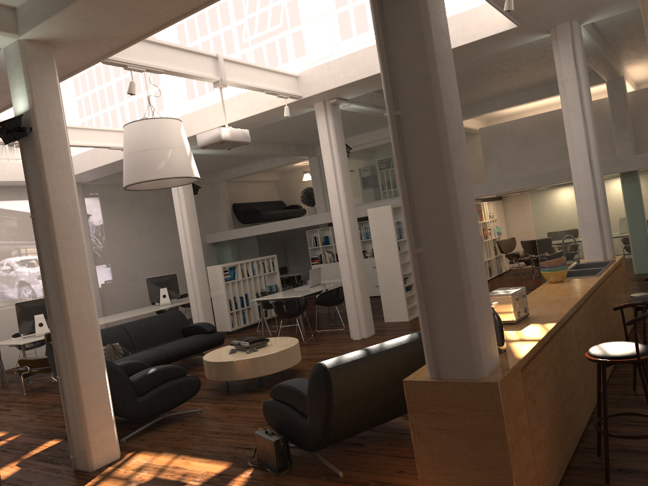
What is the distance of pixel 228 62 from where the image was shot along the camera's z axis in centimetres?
946

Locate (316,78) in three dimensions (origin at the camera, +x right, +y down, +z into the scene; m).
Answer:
(-0.14, -3.17, 10.81)

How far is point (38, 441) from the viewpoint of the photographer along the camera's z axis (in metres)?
7.99

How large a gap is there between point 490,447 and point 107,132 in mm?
11717

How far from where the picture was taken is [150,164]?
9.62 m

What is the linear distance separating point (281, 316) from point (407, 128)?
8.99 meters

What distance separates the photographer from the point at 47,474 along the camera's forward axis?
6.59 metres

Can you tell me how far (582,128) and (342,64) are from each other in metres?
4.33

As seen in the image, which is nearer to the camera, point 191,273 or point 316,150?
point 191,273

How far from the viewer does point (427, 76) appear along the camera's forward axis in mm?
3697

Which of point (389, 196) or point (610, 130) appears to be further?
point (389, 196)

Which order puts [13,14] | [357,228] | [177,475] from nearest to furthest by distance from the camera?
[177,475] → [13,14] → [357,228]

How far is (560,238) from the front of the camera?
14.9 metres

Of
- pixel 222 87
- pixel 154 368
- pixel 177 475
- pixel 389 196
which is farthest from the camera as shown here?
pixel 389 196

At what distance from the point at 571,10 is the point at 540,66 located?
4796 mm

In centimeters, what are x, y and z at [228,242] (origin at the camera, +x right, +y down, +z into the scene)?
(-367, -4, 2160)

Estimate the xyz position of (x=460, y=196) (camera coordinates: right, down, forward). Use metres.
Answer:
(0.91, -0.31, 3.75)

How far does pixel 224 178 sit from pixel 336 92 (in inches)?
463

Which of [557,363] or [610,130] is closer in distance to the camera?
[557,363]

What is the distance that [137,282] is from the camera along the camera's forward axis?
18.9m

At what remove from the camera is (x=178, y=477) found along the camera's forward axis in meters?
5.88

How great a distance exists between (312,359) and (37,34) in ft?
22.5

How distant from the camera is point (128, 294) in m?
18.6
